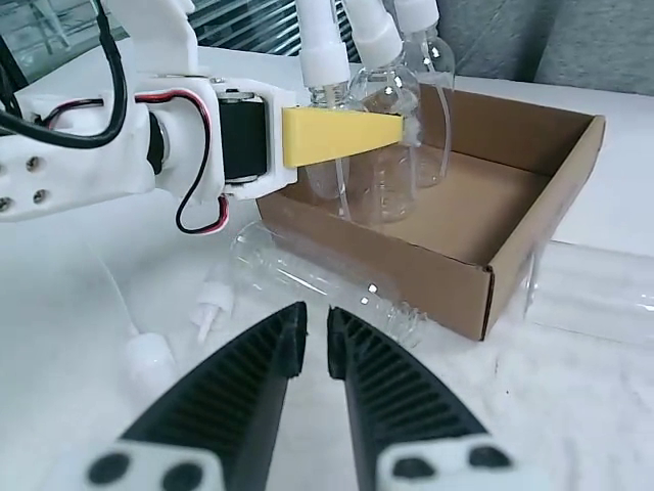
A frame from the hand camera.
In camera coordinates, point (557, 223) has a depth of 27.8 cm.
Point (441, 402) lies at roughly 9.3 cm from the camera.
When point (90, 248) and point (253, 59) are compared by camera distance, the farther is point (253, 59).
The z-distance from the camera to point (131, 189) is 17.4 cm.
